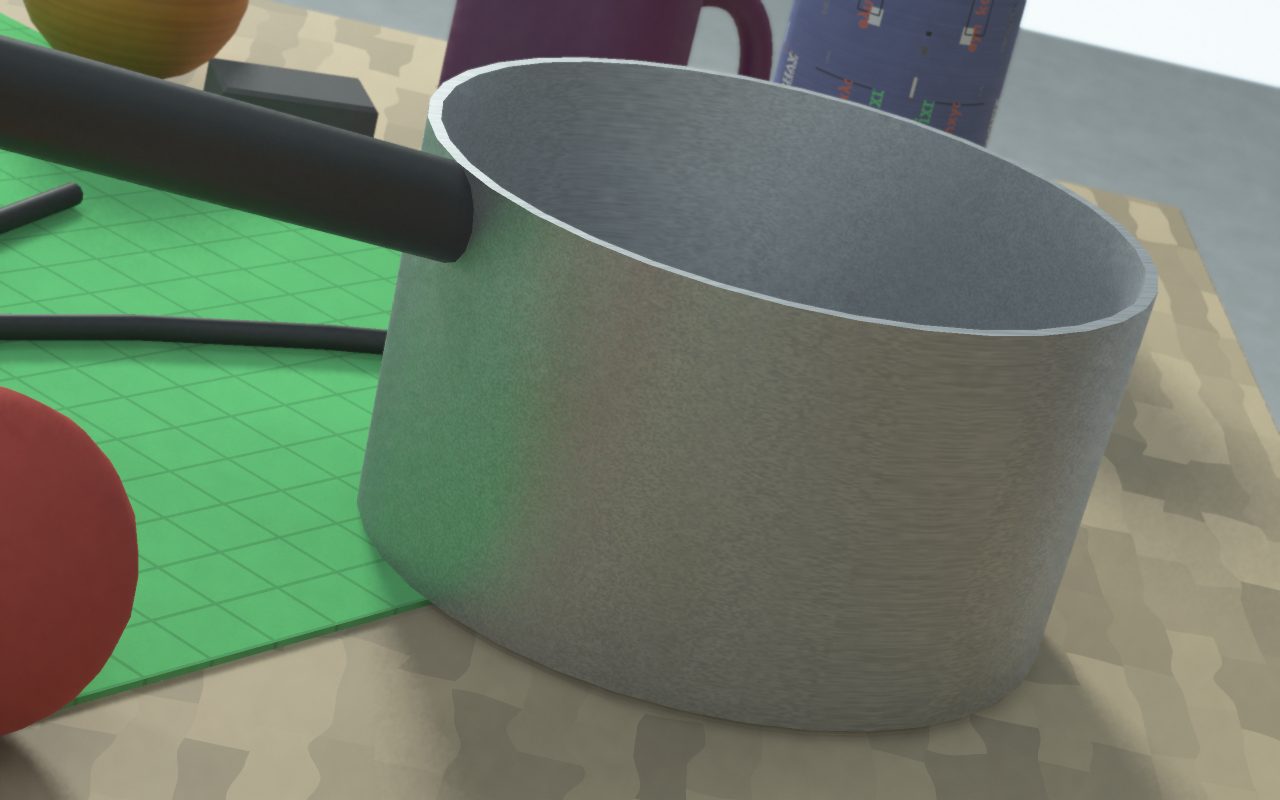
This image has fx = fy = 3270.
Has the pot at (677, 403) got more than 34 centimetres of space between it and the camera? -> yes
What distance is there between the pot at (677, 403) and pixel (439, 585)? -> 7.8 centimetres
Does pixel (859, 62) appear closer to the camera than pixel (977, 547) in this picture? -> no
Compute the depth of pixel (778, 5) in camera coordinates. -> 511.7 centimetres
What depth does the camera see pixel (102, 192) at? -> 91.8 centimetres
